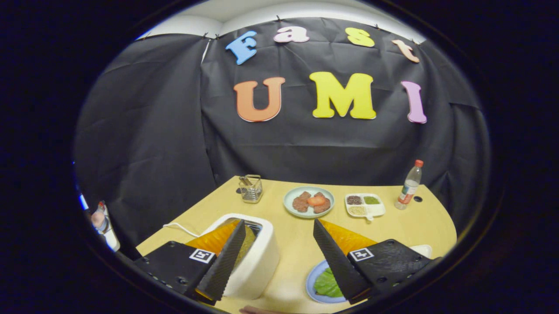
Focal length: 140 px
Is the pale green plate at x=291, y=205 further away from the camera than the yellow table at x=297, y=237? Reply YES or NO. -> YES
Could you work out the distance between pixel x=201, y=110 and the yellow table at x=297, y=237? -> roughly 96.7 cm
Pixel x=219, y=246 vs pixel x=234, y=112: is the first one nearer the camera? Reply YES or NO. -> YES
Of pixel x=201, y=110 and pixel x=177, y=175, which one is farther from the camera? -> It would be pixel x=201, y=110.
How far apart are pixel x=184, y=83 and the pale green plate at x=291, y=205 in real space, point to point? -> 99.4 cm
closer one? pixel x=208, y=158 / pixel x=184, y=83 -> That would be pixel x=184, y=83.
